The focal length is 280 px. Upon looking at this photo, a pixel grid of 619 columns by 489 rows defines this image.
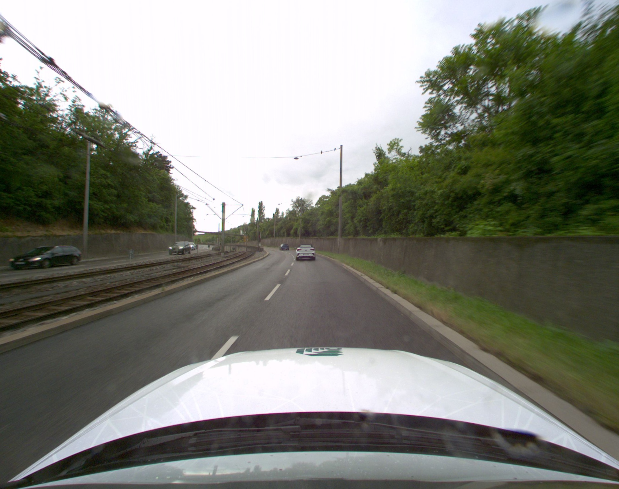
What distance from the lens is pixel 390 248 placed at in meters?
12.7

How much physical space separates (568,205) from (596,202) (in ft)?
2.84

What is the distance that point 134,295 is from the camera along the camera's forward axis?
8.95 meters

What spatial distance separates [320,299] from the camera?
24.7ft

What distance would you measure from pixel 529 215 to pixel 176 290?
1046cm

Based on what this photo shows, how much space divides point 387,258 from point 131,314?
10.1 metres

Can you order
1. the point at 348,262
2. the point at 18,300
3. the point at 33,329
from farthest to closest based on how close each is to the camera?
the point at 348,262
the point at 18,300
the point at 33,329

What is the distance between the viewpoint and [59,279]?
37.1 feet

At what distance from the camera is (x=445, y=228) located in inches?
405

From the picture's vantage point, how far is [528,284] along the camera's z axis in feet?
14.7

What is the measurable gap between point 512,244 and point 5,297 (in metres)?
13.1

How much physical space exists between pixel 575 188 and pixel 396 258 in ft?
22.4

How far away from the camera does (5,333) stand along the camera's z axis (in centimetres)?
476

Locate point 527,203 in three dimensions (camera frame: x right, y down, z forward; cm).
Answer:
(527, -98, 664)

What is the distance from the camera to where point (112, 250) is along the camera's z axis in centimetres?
3255

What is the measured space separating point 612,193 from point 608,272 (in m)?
2.43

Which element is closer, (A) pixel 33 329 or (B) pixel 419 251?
(A) pixel 33 329

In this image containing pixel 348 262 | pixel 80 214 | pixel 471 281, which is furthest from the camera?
pixel 80 214

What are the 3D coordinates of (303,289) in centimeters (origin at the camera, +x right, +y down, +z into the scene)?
(-16, 144, 922)

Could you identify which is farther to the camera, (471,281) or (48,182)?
(48,182)

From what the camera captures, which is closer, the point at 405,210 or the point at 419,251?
the point at 419,251

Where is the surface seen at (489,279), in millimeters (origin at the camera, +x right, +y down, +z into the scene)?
(3568, 678, 5487)

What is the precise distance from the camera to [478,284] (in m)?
5.82
